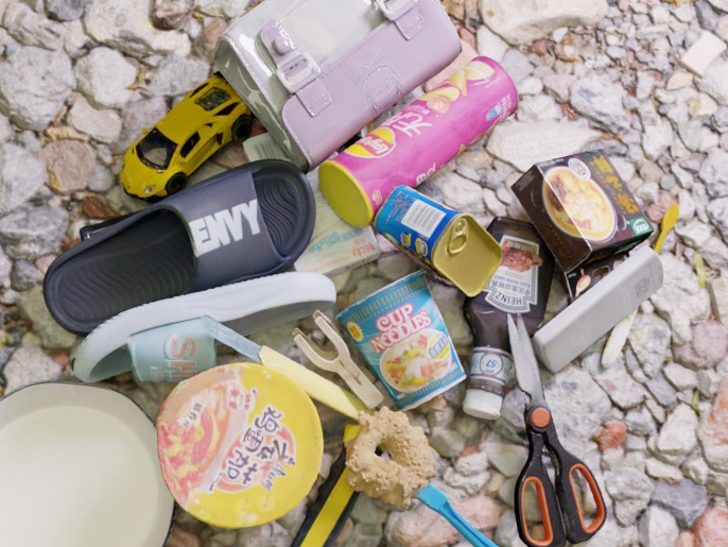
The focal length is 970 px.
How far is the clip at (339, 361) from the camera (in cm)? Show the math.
Edges: (312, 314), (377, 407)
True size across the view ≈ 10.4 cm
Apparent size = √((377 - 312)² + (407 - 314)²) = 113 px
Distance = focal length × true size / apparent size = 970 × 10.4 / 113 = 89.3 cm
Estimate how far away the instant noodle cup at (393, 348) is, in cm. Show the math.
Edges: (376, 289), (433, 398)
True size across the view ≈ 11.4 cm
Apparent size = √((433 - 376)² + (398 - 289)²) = 123 px
Distance = focal length × true size / apparent size = 970 × 11.4 / 123 = 89.9 cm
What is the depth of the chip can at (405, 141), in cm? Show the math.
Edges: (331, 206), (505, 70)
True size across the view ≈ 21.5 cm
Apparent size = √((505 - 331)² + (206 - 70)²) = 221 px
Distance = focal length × true size / apparent size = 970 × 21.5 / 221 = 94.4 cm
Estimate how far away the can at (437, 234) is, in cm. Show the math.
Edges: (387, 199), (494, 274)
True size across the view ≈ 12.3 cm
Apparent size = √((494 - 387)² + (274 - 199)²) = 131 px
Distance = focal length × true size / apparent size = 970 × 12.3 / 131 = 91.1 cm
